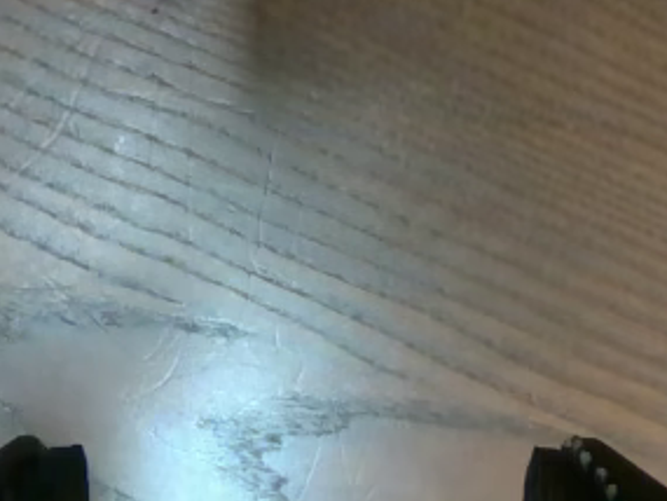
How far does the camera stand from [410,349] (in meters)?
0.209

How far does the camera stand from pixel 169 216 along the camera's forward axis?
7.44 inches

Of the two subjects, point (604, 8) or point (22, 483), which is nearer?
point (22, 483)

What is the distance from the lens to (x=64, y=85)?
0.174 m

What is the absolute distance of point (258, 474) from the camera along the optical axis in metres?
0.222

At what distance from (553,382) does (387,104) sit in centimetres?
9.4

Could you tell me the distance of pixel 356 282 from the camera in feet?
0.655

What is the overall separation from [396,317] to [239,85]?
0.242ft

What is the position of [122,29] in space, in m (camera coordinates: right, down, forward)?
(-0.048, -0.051, 0.170)

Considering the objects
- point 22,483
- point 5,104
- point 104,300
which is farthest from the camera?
point 104,300

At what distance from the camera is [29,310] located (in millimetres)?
196

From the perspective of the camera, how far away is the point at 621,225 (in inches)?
7.83

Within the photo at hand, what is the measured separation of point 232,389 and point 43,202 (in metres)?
0.071

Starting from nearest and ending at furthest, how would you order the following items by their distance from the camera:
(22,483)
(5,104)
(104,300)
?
(22,483)
(5,104)
(104,300)

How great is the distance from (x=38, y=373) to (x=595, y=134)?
15.8 cm

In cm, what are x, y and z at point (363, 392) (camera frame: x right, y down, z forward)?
(0.8, 3.9, 21.4)

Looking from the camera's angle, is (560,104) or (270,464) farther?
(270,464)

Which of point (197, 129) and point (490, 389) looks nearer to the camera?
point (197, 129)

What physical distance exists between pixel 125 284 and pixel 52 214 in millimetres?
26

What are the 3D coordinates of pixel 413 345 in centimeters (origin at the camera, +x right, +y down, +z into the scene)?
(2.1, 2.5, 20.9)

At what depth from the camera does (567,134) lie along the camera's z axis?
0.188 meters

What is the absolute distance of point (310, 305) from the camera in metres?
0.202

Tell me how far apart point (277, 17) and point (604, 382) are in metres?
0.135
